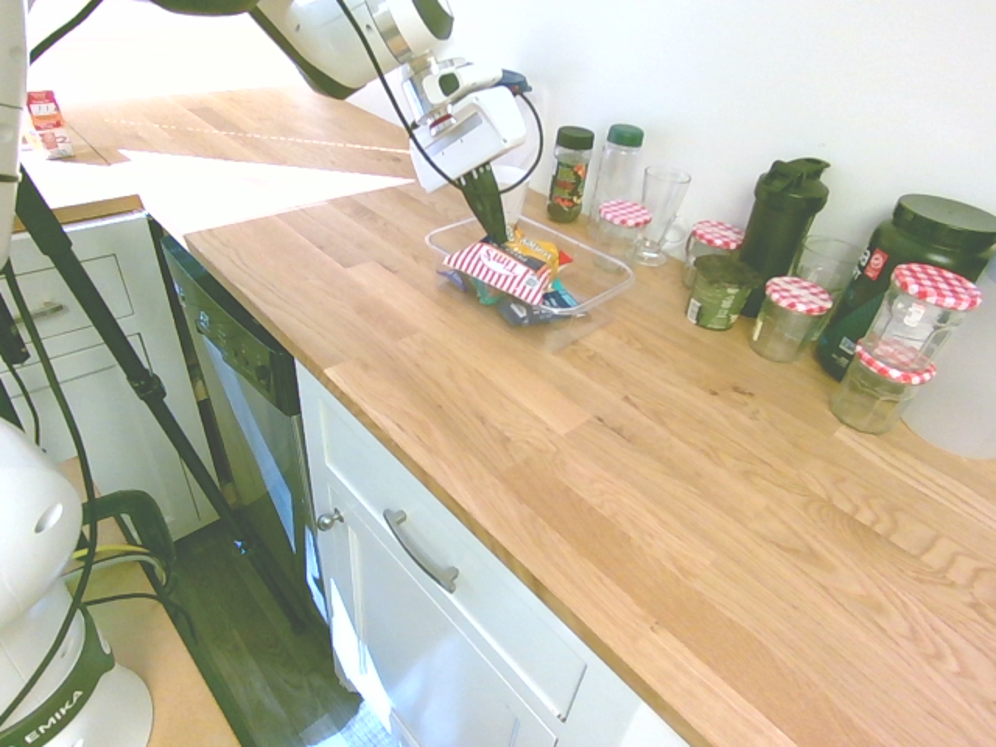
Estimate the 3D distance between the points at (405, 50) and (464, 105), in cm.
8.8
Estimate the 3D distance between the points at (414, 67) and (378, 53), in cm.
7.6
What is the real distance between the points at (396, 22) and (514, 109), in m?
0.16
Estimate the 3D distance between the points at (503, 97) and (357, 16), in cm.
17.6
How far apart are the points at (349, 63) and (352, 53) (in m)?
0.01
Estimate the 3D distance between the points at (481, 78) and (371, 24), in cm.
13.2
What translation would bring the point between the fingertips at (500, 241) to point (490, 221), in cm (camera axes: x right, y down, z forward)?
-1.2, -2.2, -2.1
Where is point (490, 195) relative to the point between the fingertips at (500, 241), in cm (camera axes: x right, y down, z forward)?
-1.2, -5.4, -2.7
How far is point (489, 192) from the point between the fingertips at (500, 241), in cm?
6.6
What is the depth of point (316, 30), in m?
0.63
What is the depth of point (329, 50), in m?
0.64
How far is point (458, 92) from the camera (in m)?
0.69
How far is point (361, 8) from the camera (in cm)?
62.4
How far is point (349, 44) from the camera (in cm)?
64.0
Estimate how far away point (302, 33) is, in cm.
59.6
